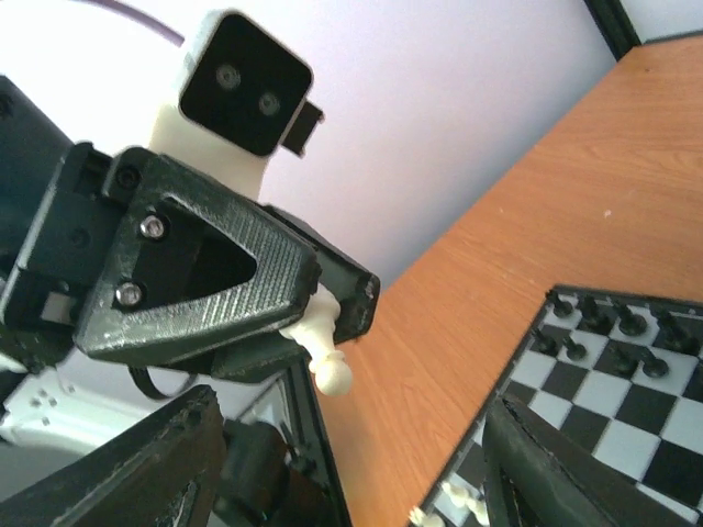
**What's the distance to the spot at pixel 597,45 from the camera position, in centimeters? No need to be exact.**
69

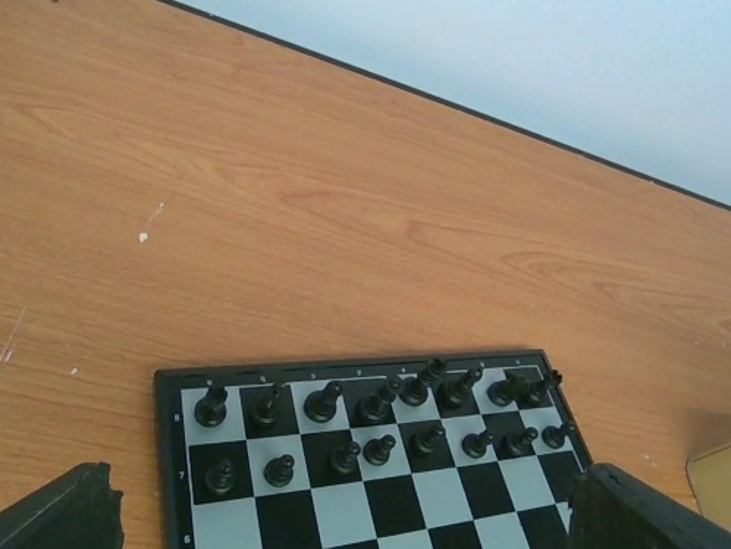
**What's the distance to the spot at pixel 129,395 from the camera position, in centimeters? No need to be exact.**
32

